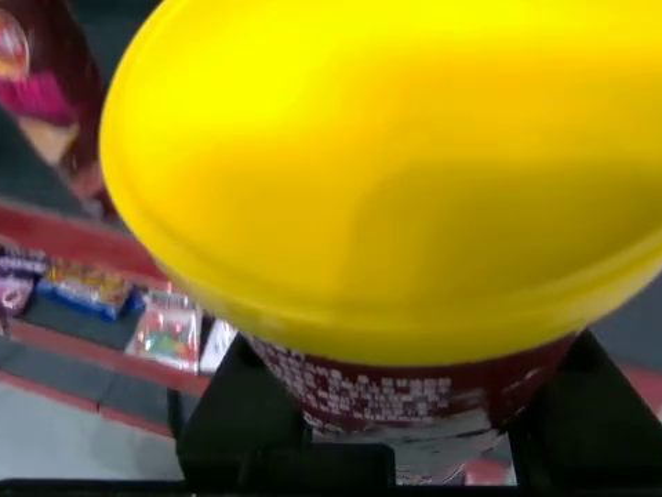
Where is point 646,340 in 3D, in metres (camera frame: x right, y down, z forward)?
(0.221, 0.064, 0.308)

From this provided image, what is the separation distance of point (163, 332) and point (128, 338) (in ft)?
0.204

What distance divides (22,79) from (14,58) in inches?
0.53

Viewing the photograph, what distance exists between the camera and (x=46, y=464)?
1.098 m

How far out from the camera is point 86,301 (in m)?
0.790

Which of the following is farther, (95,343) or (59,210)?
(95,343)

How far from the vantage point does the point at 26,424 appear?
1.140 metres

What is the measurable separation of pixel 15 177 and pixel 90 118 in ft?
0.554

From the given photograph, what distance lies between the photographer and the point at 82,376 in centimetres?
114.8

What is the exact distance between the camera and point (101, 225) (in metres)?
0.393

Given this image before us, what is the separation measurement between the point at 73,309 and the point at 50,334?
0.052 metres

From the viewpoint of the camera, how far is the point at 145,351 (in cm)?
75.6

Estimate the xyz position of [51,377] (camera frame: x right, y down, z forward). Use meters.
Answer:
(-0.660, 0.308, 1.151)

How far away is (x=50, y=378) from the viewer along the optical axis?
1.151 meters

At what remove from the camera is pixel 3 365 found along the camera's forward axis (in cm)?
117.3

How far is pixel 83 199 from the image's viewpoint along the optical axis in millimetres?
381

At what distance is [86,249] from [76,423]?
0.918 m

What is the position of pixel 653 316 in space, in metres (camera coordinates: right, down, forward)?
(0.234, 0.050, 0.319)

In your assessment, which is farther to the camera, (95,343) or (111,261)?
(95,343)

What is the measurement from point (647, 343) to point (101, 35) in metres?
0.637
